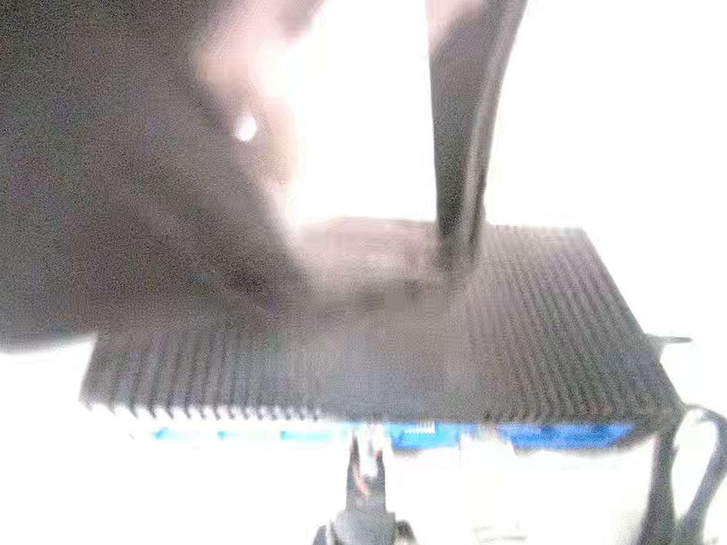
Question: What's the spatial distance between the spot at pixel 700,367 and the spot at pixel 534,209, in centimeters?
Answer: approx. 7.5 centimeters

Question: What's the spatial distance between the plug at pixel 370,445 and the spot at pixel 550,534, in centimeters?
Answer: approx. 5.6 centimeters

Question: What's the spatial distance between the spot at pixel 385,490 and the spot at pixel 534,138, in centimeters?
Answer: approx. 15.8 centimeters

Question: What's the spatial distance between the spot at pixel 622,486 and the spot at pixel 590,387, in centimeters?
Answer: approx. 3.4 centimeters

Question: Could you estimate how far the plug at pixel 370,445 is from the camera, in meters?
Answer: approx. 0.093 meters

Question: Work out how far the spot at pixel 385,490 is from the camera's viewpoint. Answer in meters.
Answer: approx. 0.086 meters

